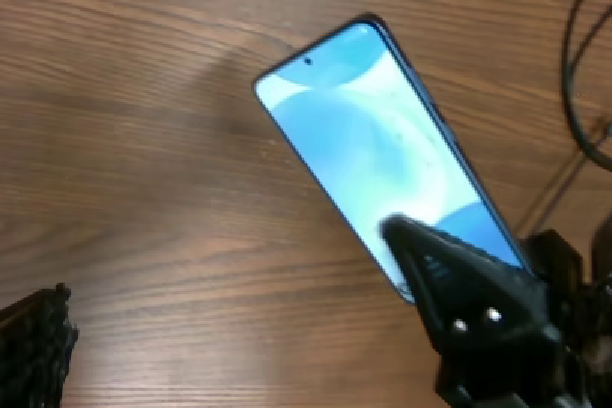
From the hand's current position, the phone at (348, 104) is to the right.
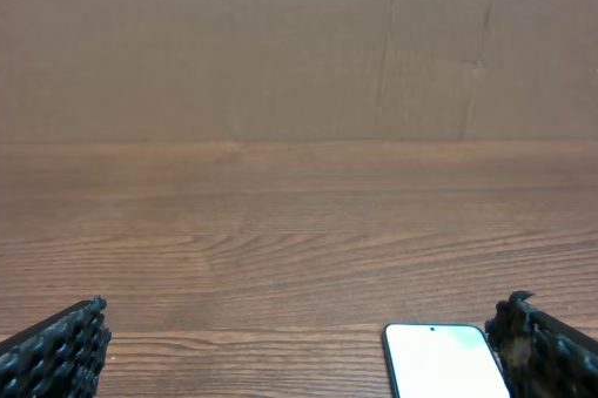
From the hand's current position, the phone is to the right.
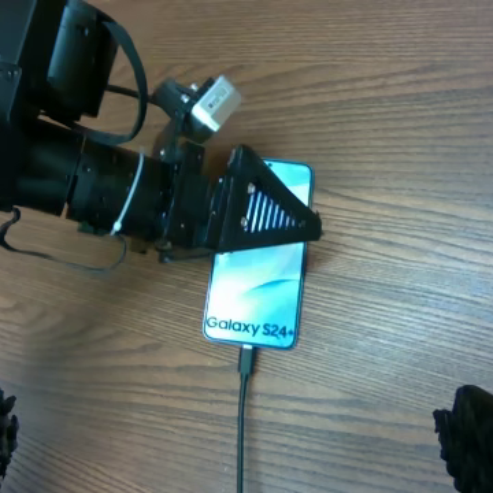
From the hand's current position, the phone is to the right.
